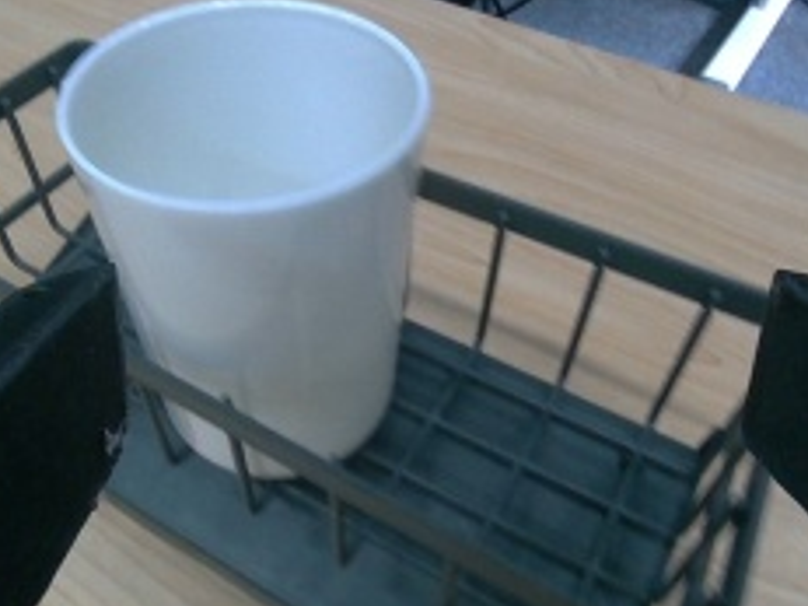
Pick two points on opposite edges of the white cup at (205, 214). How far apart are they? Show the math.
Actual size ≈ 6.2 cm
Edge pixels: (91, 200), (406, 241)
Apparent size = √((406 − 91)² + (241 − 200)²) = 318 px
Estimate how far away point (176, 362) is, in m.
0.17
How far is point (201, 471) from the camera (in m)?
0.24
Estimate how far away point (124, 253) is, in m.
0.15
